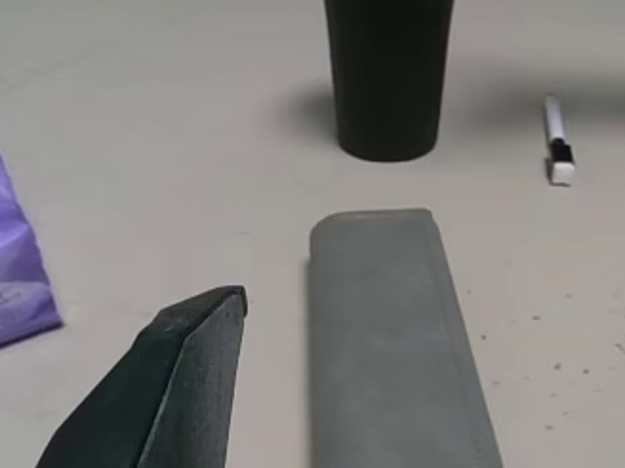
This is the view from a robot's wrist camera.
**Question:** What is the depth value of the spot at pixel (343,204)?
**Answer:** About 39.6 cm.

**Question:** Give me the depth of the spot at pixel (267,195).
**Answer:** About 40.7 cm.

**Question:** closer one? the spot at pixel (422,113) / the spot at pixel (0,234)
**Answer:** The spot at pixel (0,234).

**Question:** Report the depth value at the spot at pixel (292,421).
**Answer:** About 27.0 cm.

**Question:** How do the spot at pixel (181,58) and the spot at pixel (185,181) compare, which is closer to the camera?
**Answer:** The spot at pixel (185,181).

**Question:** What's the as-the-crow-flies distance from the spot at pixel (422,113) to the spot at pixel (343,204)?
**Answer:** About 7.2 cm.

